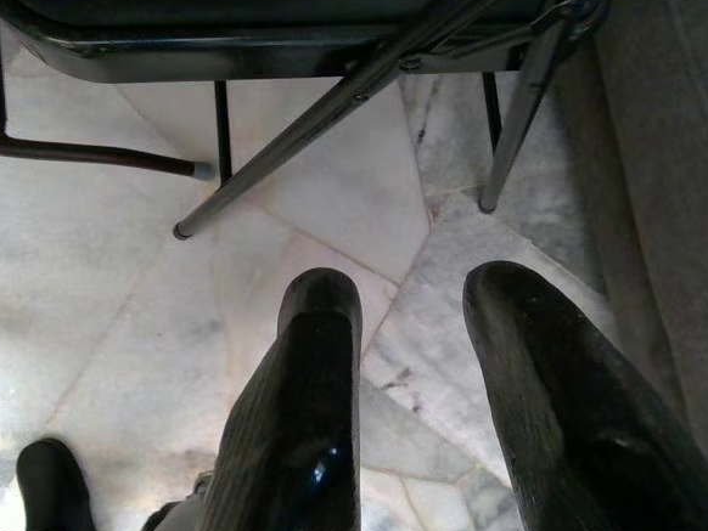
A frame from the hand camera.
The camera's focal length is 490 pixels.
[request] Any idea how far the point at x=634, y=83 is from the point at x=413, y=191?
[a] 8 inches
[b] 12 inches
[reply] [b]
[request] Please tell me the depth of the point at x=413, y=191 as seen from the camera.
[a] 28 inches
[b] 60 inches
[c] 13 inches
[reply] [a]
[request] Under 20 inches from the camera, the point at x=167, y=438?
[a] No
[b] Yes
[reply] [a]
